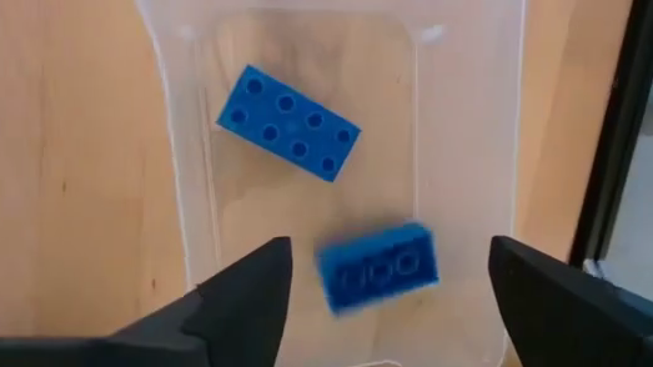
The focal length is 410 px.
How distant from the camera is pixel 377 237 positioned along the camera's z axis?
0.232 metres

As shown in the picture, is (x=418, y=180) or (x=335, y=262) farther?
(x=418, y=180)

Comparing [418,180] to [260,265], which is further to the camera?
[418,180]

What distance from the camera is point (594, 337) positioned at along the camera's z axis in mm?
61

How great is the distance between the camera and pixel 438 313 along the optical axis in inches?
10.56

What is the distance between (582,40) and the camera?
0.259 meters

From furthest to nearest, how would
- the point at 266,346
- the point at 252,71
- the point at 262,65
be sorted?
the point at 262,65
the point at 252,71
the point at 266,346

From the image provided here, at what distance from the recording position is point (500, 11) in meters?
0.242

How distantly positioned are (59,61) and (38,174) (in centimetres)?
5.5

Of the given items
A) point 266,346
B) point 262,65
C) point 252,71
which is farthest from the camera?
point 262,65

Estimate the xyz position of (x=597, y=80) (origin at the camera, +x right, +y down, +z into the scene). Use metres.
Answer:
(0.187, -0.071, 0.268)

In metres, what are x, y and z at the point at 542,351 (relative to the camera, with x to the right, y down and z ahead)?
(0.042, 0.033, 0.076)

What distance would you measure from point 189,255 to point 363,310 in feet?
0.367

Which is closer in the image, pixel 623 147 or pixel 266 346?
pixel 266 346

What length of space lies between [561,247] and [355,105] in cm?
19.0

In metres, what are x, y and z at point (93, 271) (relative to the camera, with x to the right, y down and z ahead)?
(-0.122, 0.046, 0.216)

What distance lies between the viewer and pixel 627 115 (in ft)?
0.904

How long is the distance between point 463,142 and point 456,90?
0.109 feet

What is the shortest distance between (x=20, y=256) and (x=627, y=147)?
1.263ft

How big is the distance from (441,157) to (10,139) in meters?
0.228

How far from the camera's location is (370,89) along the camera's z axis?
0.762 feet

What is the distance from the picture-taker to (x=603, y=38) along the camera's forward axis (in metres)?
0.263

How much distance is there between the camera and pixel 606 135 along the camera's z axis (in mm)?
275
